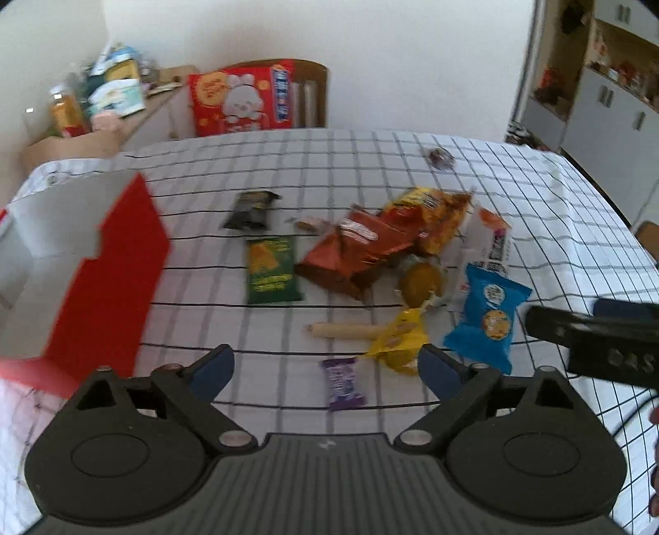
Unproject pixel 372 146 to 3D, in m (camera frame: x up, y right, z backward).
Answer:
(0.210, 0.075, -0.472)

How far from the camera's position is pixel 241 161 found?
44.7 cm

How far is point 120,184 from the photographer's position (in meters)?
0.26

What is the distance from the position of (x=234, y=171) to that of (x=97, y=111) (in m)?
0.54

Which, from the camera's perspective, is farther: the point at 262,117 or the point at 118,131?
the point at 262,117

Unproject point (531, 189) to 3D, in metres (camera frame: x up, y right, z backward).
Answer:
(0.139, 0.337, -0.412)

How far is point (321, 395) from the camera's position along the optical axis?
22.7 centimetres

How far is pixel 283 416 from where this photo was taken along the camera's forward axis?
0.708 ft

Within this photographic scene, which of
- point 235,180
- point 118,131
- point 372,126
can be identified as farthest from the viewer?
point 372,126

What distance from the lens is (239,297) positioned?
287 mm

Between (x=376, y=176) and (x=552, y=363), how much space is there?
325 mm

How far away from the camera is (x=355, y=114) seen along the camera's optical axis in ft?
3.51

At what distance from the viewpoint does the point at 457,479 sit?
0.04 meters

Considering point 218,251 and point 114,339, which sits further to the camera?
point 218,251

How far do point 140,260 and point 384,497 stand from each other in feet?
0.97

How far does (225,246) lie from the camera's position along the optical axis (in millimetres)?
330

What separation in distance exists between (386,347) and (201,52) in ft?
3.78
